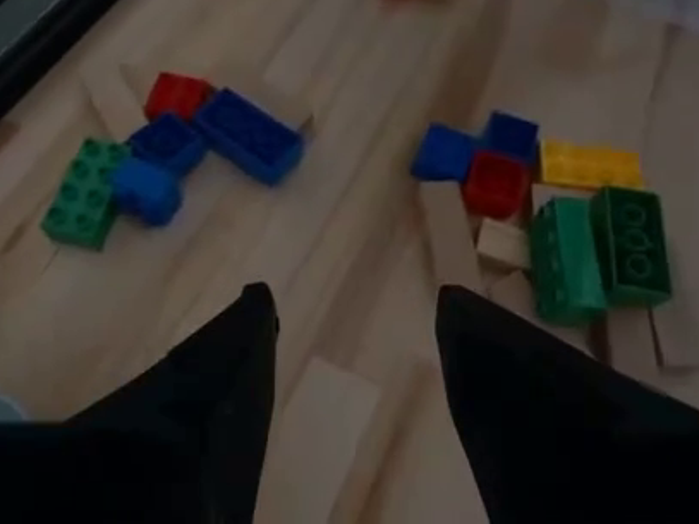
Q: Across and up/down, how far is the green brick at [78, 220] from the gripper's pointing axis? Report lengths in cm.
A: 14 centimetres to the left / 5 centimetres down
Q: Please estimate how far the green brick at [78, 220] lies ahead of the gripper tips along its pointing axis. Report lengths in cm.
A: about 20 centimetres
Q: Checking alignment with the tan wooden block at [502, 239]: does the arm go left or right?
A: right
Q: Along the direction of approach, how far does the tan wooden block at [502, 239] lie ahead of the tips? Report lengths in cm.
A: about 21 centimetres
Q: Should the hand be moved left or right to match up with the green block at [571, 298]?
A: right
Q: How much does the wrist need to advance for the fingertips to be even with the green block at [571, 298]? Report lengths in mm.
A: about 150 millimetres
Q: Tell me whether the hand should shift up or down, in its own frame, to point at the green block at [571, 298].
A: down
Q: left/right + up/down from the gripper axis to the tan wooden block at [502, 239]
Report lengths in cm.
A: 10 centimetres to the right / 7 centimetres down
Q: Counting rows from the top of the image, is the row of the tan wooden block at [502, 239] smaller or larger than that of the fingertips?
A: smaller
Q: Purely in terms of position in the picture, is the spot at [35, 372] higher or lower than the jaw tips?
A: lower
